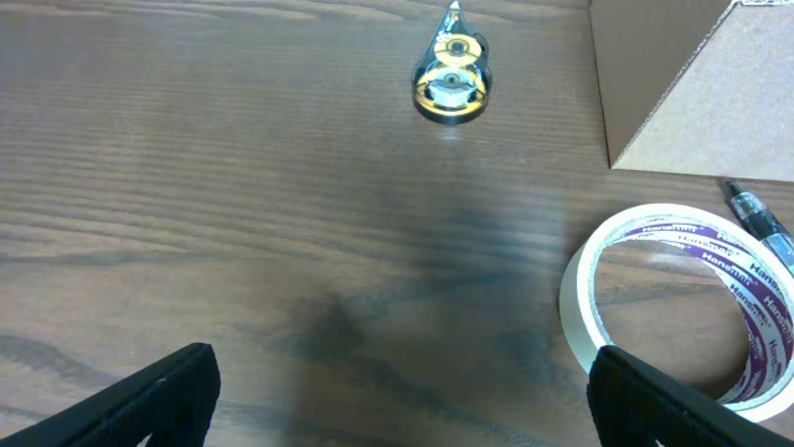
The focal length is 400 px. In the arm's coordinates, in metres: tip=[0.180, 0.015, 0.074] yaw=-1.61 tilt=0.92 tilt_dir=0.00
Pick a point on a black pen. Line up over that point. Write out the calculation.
Black pen: at (762, 224)
Going straight down, the gripper lands at: (405, 393)
Error right in the image ≈ 0.172 m
Error up in the image ≈ 0.076 m
Image right, in the arm's axes = (cos(yaw), sin(yaw)) = (cos(-1.61), sin(-1.61)) = (-0.039, -0.999)
Image up, in the arm's axes = (-sin(yaw), cos(yaw)) = (0.999, -0.039)
Move = error right × image right + error up × image up = 0.172 × (-0.039, -0.999) + 0.076 × (0.999, -0.039) = (0.069, -0.175) m
Goal = tip + move = (0.180, 0.015) + (0.069, -0.175) = (0.249, -0.160) m
Length of the move = √(0.069² + (-0.175)²) = 0.188 m
Lined up before moving (within 0.02 m)? 0.188 ≥ 0.02, so no
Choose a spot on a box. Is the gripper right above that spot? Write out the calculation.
Box: at (696, 55)
Going straight down, the gripper lands at: (405, 393)
Error right in the image ≈ 0.110 m
Error up in the image ≈ 0.112 m
Image right, in the arm's axes = (cos(yaw), sin(yaw)) = (cos(-1.61), sin(-1.61)) = (-0.039, -0.999)
Image up, in the arm's axes = (-sin(yaw), cos(yaw)) = (0.999, -0.039)
Move = error right × image right + error up × image up = 0.110 × (-0.039, -0.999) + 0.112 × (0.999, -0.039) = (0.108, -0.114) m
Goal = tip + move = (0.180, 0.015) + (0.108, -0.114) = (0.288, -0.099) m
Length of the move = √(0.108² + (-0.114)²) = 0.157 m
Lined up (within 0.02 m)? 0.157 ≥ 0.02, so no
